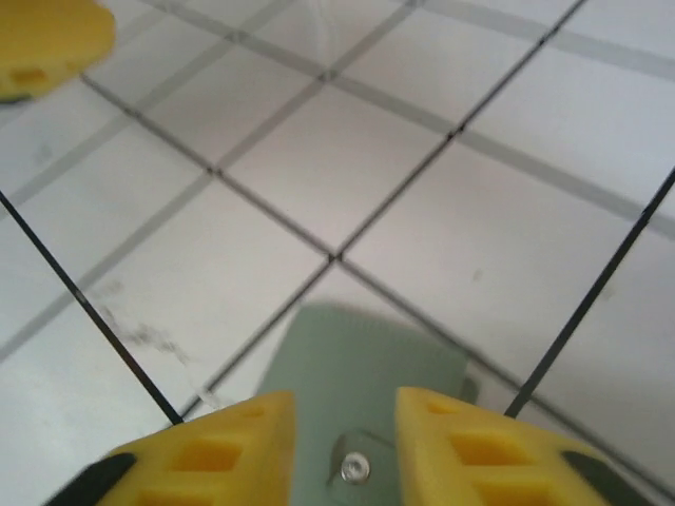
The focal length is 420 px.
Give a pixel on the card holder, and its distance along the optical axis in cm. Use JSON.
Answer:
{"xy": [359, 353], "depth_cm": 17.1}

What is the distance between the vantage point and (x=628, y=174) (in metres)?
0.197

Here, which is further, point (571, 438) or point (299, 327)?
point (299, 327)

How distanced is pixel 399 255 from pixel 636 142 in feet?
0.437

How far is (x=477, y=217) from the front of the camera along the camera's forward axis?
200 millimetres

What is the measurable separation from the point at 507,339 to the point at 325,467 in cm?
8.7

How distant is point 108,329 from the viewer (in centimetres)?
20.5

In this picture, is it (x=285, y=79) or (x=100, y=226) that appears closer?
(x=100, y=226)

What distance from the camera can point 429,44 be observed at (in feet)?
0.898

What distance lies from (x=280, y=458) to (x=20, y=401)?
0.186 metres

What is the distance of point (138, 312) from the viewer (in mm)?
207

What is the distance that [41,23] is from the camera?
0.129m

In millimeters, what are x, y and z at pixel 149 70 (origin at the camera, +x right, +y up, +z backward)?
(-146, 145, -320)

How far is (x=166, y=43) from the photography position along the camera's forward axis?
336mm

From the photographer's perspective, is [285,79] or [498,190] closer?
[498,190]

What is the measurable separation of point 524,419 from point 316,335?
0.086 m

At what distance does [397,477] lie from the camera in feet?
0.484

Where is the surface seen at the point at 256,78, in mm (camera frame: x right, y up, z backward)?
(-56, 125, -289)
